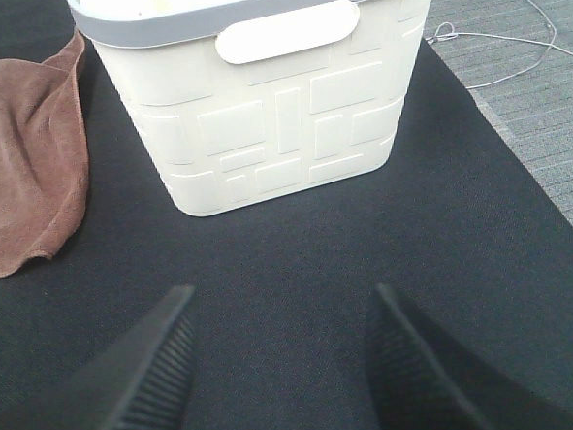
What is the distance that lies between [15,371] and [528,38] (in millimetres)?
1898

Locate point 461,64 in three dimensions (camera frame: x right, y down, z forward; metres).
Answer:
(0.606, -0.520, 1.673)

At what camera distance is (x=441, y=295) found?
1.149 ft

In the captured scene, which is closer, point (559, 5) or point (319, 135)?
point (319, 135)

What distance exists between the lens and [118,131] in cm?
47.6

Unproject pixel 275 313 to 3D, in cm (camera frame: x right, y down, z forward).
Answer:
(-0.8, 6.9, 34.7)

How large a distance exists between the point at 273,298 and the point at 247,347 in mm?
40

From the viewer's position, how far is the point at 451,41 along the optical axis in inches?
69.21

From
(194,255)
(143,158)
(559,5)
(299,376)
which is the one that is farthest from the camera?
(559,5)

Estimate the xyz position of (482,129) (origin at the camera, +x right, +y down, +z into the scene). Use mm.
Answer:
(181, -79, 451)

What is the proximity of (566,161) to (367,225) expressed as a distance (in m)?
1.22

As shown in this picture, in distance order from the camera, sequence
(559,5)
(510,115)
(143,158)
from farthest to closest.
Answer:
(559,5)
(510,115)
(143,158)

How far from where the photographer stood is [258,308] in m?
0.35

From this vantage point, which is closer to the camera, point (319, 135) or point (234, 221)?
point (319, 135)

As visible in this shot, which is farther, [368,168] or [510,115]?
[510,115]

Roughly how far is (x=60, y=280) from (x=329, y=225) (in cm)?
21.1

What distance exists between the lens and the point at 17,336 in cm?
34.6

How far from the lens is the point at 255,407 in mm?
309

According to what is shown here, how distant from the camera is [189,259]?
14.89 inches

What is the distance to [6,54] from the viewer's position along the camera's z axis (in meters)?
0.57

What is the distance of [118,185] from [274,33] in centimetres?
23.7

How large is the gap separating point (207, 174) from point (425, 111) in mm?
238

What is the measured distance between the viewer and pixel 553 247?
371mm
